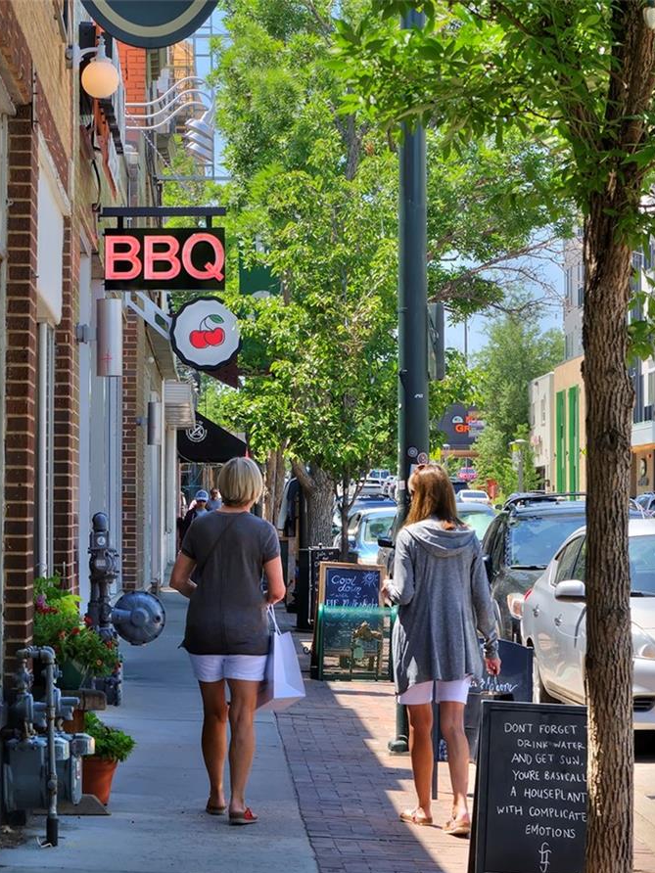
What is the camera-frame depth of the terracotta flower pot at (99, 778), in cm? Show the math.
Opposite edges: (103, 757), (103, 806)
Real size across the view ≈ 26.2 cm
Size in the image = 806 - 757 = 49 px
Focal length ≈ 1770 px
Distance from the camera = focal length * real size / size in the image = 1770 * 26.2 / 49 = 946.4 cm
